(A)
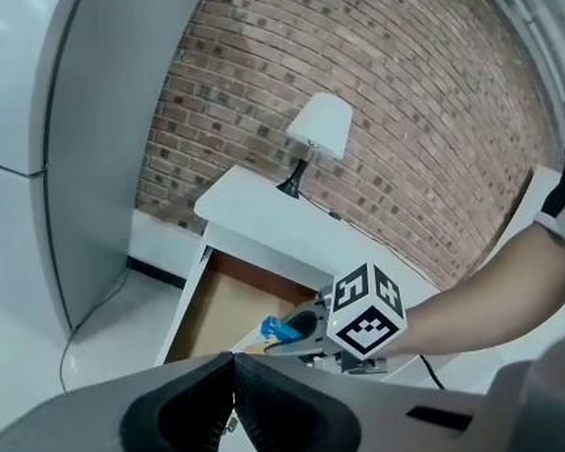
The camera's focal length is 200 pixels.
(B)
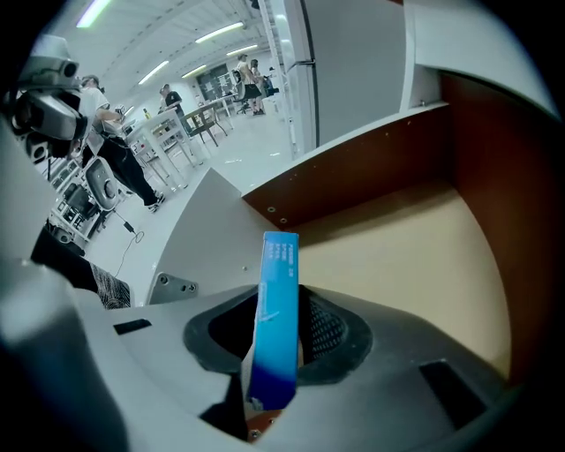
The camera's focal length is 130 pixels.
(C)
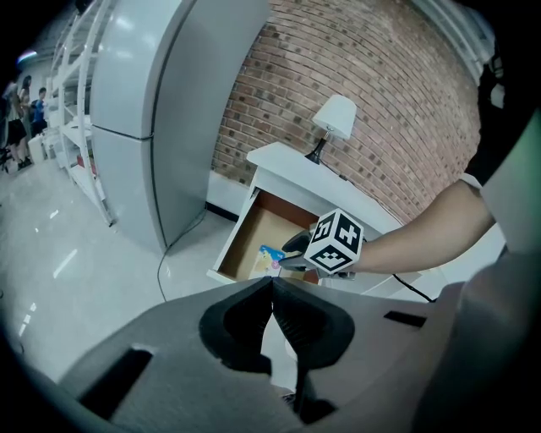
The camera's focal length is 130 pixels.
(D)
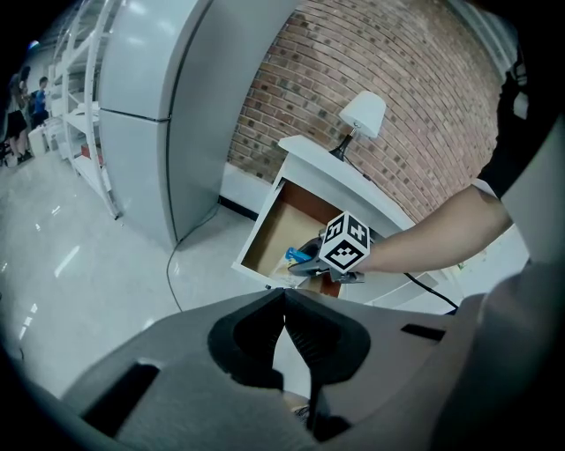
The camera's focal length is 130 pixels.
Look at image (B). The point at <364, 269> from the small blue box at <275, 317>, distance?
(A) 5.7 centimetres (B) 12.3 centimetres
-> (B) 12.3 centimetres
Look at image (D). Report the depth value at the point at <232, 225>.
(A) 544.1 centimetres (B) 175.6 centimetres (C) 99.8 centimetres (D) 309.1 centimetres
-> (C) 99.8 centimetres
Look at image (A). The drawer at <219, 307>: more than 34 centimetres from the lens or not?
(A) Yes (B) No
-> (A) Yes
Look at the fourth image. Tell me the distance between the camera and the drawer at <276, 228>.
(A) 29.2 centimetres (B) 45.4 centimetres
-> (B) 45.4 centimetres
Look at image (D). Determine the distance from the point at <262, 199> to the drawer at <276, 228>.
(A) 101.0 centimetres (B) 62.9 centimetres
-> (B) 62.9 centimetres
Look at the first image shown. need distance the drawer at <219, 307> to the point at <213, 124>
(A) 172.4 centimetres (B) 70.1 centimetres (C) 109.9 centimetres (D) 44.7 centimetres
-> (B) 70.1 centimetres
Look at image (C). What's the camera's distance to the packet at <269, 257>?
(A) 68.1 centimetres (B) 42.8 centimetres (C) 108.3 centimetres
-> (B) 42.8 centimetres
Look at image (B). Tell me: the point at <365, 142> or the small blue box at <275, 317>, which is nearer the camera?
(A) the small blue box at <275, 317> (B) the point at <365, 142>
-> (A) the small blue box at <275, 317>
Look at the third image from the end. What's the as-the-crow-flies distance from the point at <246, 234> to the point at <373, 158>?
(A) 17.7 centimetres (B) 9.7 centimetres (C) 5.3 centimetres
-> (A) 17.7 centimetres
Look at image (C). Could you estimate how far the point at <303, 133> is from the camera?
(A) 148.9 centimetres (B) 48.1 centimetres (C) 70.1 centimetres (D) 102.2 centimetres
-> (C) 70.1 centimetres
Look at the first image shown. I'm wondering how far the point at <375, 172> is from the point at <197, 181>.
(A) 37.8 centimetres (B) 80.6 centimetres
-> (B) 80.6 centimetres
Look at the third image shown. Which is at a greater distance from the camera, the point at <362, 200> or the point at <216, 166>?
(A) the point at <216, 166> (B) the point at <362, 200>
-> (A) the point at <216, 166>
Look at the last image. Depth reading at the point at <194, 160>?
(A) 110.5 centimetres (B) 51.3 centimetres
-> (B) 51.3 centimetres
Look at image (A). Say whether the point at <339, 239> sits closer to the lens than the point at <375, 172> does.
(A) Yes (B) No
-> (A) Yes
